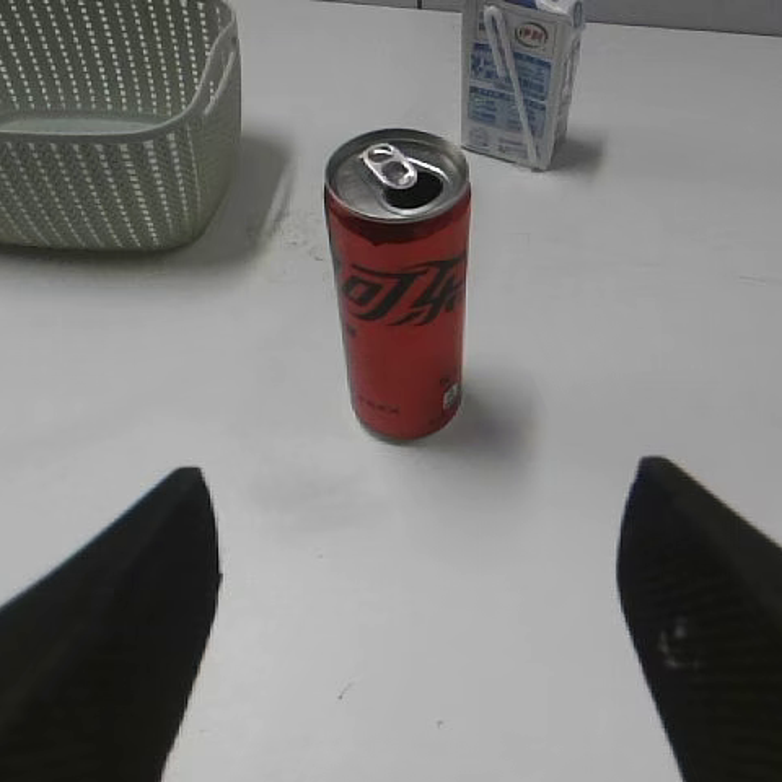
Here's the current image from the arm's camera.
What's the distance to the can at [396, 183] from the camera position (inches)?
11.3 inches
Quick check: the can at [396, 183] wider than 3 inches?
no
